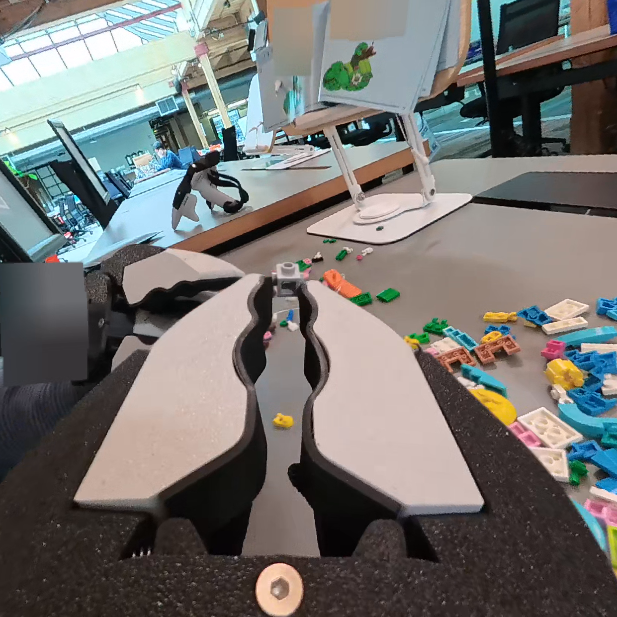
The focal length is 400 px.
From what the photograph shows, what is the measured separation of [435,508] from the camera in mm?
63

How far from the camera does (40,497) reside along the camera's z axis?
0.197ft

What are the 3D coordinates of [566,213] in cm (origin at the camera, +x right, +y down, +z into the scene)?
(27.5, -10.1, 45.5)

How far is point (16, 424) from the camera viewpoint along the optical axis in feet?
1.081

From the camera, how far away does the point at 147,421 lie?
0.243 ft

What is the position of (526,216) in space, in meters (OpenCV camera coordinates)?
(0.238, -0.100, 0.463)

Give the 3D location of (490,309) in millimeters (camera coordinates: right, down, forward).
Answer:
(141, 2, 326)

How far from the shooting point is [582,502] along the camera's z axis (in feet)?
0.589

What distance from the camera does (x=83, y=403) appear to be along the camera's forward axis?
0.077m

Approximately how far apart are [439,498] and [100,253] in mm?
1015

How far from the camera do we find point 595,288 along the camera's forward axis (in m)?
0.310

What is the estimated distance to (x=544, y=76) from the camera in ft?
5.991

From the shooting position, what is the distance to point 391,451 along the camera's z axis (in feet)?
0.235
